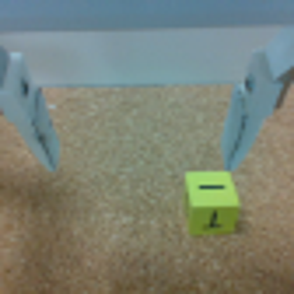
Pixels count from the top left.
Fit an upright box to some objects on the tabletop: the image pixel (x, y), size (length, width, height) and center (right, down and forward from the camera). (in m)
yellow-green cube: [211, 197]; [0.036, 0.033, 0.035]; [0.047, 0.043, 0.279] m

